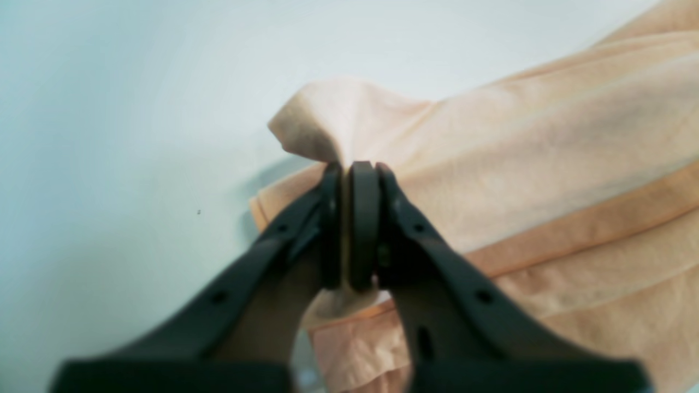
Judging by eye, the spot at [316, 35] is 17.4cm from the camera.
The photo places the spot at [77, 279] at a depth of 21.0cm.
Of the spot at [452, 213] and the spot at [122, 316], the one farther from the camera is the spot at [122, 316].
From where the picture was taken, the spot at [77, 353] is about 20.8cm away.
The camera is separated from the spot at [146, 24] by 20.4cm.
